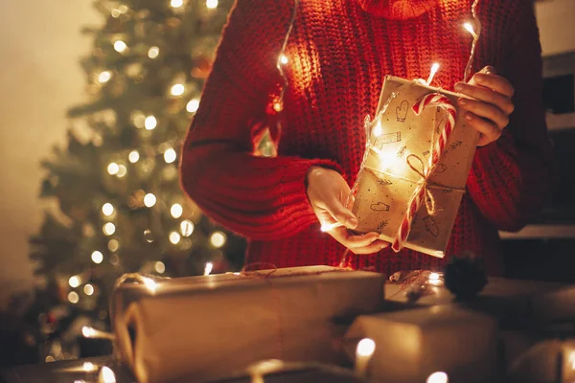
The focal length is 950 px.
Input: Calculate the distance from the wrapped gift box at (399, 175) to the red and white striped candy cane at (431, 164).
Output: Approximately 1.6 inches
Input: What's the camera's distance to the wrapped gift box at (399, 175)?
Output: Approximately 44.3 inches
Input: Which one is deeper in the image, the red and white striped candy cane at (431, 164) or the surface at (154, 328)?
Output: The red and white striped candy cane at (431, 164)
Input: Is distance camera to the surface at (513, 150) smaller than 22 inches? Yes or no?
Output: No
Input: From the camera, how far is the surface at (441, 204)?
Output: Approximately 44.7 inches
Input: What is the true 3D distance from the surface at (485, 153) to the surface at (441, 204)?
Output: Approximately 6.8 inches
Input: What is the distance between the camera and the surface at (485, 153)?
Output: Approximately 50.1 inches
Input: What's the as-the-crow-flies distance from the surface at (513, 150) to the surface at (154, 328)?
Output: Approximately 23.7 inches
